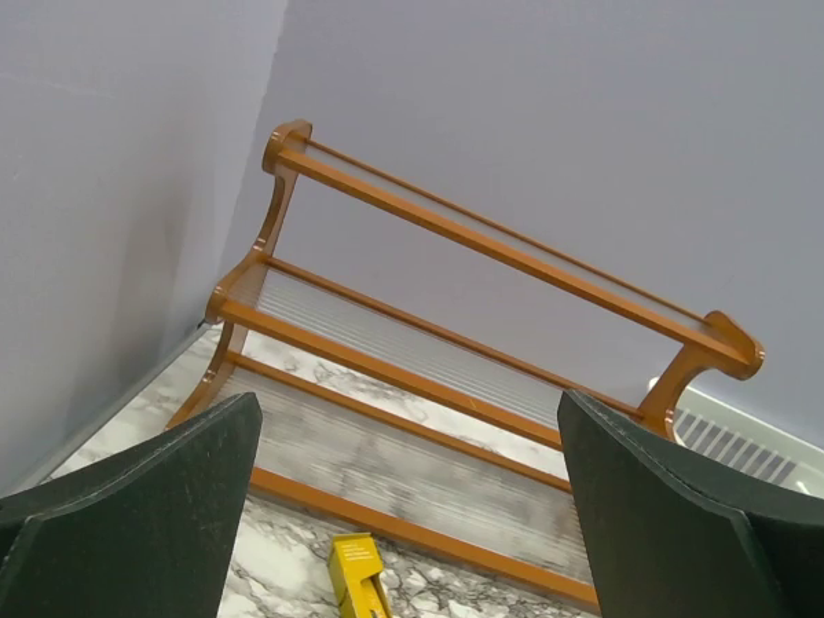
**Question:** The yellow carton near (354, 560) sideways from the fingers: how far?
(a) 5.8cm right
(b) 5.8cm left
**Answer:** (b) 5.8cm left

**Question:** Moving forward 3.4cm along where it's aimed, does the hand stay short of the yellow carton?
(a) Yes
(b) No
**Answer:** (a) Yes

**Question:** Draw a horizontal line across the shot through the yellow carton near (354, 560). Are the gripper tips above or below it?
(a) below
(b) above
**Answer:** (b) above

